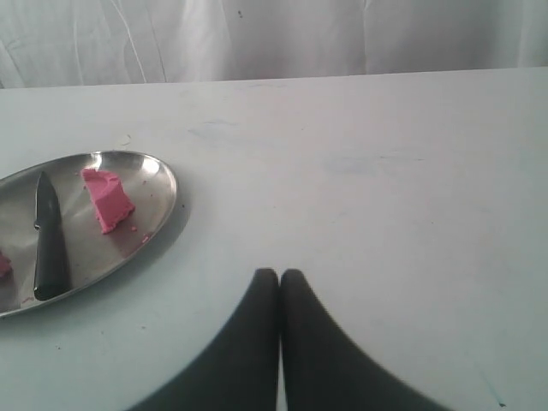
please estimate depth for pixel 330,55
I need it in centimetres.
81.2 cm.

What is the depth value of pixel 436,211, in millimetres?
421 mm.

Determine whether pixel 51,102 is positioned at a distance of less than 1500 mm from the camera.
Yes.

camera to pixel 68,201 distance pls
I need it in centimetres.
50.6 cm.

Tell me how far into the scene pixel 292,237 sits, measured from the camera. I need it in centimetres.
41.3 cm.

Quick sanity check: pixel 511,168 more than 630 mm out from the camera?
No.

